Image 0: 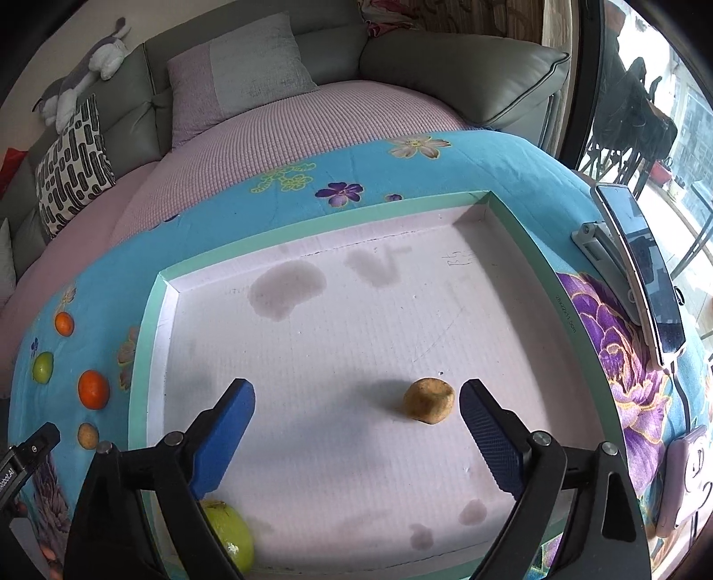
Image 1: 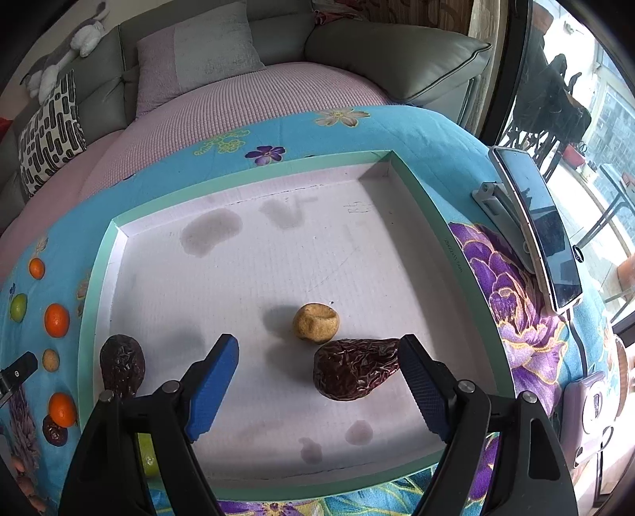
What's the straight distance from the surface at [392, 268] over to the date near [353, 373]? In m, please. 0.085
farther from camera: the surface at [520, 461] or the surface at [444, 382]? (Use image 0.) surface at [444, 382]
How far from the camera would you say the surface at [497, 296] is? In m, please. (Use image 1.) 0.151
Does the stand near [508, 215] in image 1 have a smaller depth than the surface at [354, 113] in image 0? yes
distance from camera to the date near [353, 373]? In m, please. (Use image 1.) 0.115
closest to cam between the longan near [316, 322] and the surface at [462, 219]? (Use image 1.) longan near [316, 322]
